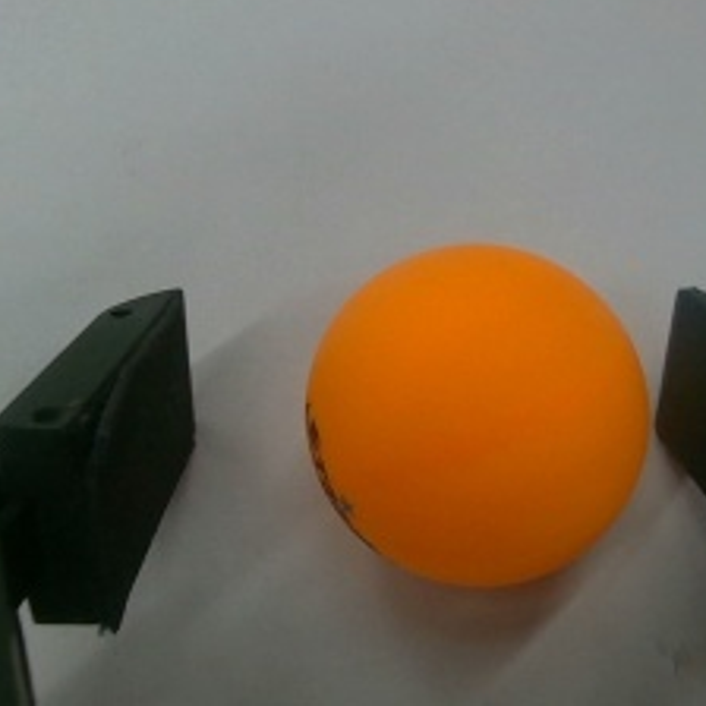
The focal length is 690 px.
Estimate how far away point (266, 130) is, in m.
0.131
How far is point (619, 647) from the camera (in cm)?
8.9
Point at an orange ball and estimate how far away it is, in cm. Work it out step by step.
Location: (480, 395)
Edge pixels: (307, 416), (647, 416)
Span in the image = 647 - 307 = 340 px
True span ~ 3.7 cm
Depth = focal length * true span / span in the image = 690 * 3.7 / 340 = 7.5 cm
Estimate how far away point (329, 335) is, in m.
0.080
